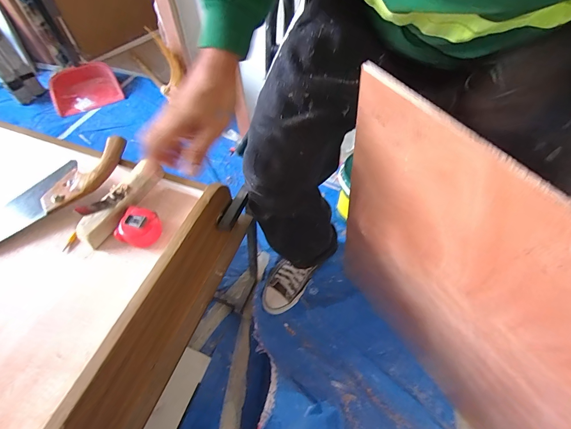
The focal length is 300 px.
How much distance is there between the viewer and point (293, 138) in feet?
1.480

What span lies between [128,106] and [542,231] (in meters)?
1.485

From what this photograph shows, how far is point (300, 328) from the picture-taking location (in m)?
0.815

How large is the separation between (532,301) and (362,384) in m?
0.539

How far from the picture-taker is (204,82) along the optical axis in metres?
0.346

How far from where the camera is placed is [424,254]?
42.9cm

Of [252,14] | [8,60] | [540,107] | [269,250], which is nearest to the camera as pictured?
[252,14]

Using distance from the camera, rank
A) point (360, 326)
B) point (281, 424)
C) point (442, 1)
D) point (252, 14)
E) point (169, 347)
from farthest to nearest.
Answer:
point (360, 326) > point (281, 424) > point (169, 347) > point (252, 14) > point (442, 1)

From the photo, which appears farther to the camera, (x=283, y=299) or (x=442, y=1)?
(x=283, y=299)

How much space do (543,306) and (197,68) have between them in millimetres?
444

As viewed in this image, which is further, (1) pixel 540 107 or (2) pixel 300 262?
(2) pixel 300 262

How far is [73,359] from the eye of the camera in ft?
1.423

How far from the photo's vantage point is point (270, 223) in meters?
0.615

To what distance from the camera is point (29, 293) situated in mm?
486

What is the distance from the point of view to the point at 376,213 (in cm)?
48.3

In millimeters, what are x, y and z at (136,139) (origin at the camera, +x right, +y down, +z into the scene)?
(-608, -306, 1237)

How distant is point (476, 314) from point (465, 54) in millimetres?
321

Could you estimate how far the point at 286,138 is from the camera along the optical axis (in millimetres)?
452

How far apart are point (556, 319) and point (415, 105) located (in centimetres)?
24.0

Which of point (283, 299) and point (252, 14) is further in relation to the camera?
point (283, 299)

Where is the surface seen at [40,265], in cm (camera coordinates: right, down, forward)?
(-41.2, 8.6, 51.1)

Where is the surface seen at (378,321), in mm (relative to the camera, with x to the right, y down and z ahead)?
(249, 286, 811)

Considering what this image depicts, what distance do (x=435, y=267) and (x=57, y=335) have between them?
554mm
